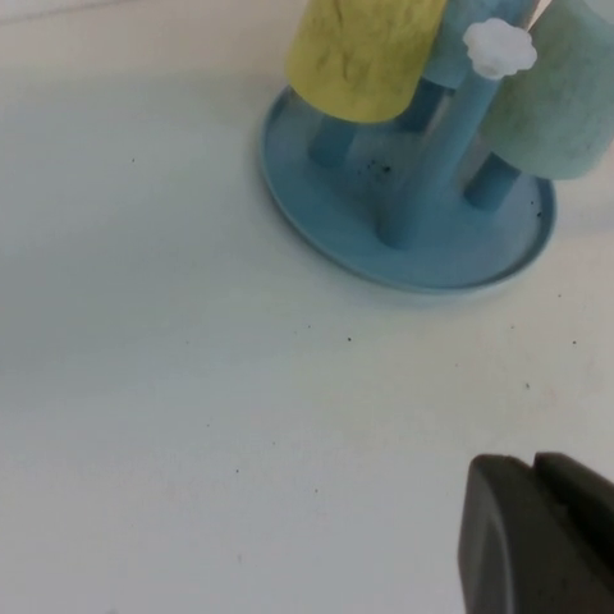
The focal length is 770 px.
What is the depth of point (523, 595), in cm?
7.8
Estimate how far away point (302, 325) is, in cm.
44.2
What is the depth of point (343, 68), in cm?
42.2
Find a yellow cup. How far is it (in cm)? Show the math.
Pixel: (360, 51)
Edges: (287, 61), (425, 61)
Size in pixels = 425 - 287 = 138 px
Real size ≈ 8.1 cm
Depth = focal length · real size / size in pixels = 770 · 8.1 / 138 = 45.2 cm
